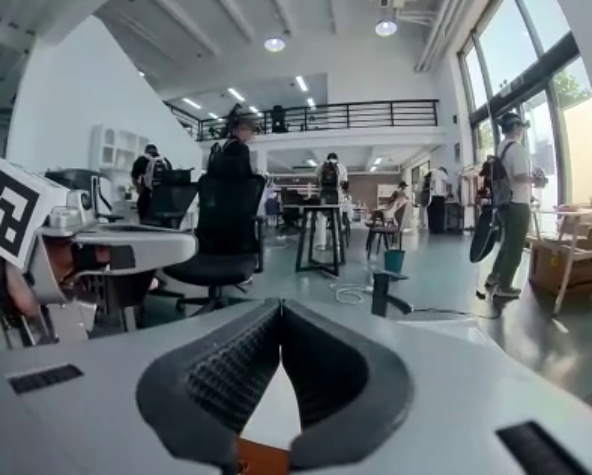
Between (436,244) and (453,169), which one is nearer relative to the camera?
(436,244)

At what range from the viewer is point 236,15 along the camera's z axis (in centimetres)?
447.8

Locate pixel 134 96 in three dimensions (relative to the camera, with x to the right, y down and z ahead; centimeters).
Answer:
(-295.7, -242.7, 301.6)

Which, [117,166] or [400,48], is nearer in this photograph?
[117,166]

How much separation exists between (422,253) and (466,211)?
232.5 cm

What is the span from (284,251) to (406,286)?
6.281ft

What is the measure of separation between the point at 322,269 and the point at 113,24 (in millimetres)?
8933

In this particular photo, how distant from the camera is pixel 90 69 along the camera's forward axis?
2.069m

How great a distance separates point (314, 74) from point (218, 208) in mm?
6531

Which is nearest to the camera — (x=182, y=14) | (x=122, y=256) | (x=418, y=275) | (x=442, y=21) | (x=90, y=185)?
(x=122, y=256)

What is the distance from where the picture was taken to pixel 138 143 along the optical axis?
3.269 metres

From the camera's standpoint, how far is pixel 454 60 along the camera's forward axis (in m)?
3.953

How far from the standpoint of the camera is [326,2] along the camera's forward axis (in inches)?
162.80

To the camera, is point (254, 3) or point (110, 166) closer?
point (110, 166)

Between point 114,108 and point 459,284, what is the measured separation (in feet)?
17.619

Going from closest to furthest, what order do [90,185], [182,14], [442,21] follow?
1. [90,185]
2. [442,21]
3. [182,14]

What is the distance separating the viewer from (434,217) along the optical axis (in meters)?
5.161

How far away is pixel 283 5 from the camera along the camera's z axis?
4166mm

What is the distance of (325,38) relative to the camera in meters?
5.454

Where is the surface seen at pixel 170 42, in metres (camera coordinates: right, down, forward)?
(-4.330, -6.485, 5.277)

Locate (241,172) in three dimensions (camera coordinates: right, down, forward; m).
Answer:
(-0.421, -0.492, 1.652)

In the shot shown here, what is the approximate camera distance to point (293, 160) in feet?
23.055

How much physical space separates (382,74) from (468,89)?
2.568m
